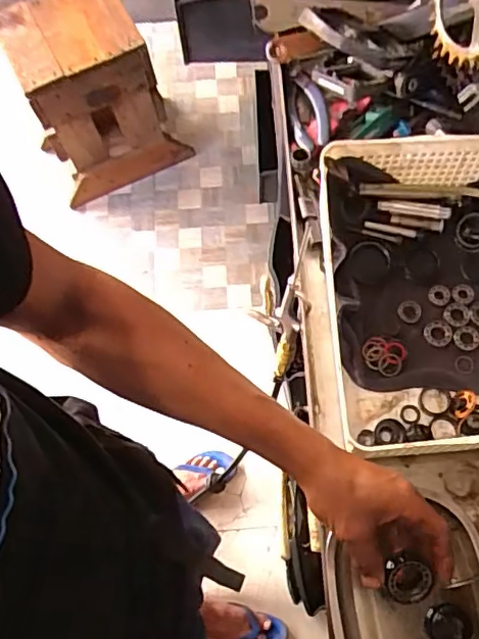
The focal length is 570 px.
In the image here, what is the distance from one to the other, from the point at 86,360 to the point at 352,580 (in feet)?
1.053

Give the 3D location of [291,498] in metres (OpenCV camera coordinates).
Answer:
(0.079, 0.274, 0.842)

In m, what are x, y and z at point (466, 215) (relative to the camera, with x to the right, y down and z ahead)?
(0.258, -0.115, 0.655)

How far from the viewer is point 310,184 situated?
717mm

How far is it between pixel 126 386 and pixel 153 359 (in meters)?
0.038

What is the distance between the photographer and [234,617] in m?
1.207

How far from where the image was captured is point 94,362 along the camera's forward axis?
1.526ft

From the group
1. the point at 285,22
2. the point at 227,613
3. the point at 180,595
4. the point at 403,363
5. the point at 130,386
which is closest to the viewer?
the point at 130,386

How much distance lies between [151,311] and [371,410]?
0.843ft

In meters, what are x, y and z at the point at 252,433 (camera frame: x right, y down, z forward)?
(0.011, 0.093, 0.457)

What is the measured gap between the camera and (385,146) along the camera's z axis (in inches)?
24.56

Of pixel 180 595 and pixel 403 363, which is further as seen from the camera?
pixel 403 363

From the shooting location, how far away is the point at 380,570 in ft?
1.445

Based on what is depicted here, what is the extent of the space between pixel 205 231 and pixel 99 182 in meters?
0.323

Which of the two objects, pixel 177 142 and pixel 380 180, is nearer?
pixel 380 180

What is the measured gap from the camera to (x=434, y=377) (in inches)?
23.20

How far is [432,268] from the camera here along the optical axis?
25.23 inches

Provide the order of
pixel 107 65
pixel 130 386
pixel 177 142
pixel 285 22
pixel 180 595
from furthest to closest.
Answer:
pixel 177 142 → pixel 107 65 → pixel 285 22 → pixel 180 595 → pixel 130 386

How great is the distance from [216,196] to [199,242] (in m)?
0.171

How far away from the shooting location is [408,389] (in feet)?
1.930

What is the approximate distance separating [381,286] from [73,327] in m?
0.345

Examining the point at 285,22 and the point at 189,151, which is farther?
the point at 189,151

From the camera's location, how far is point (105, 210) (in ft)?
5.815
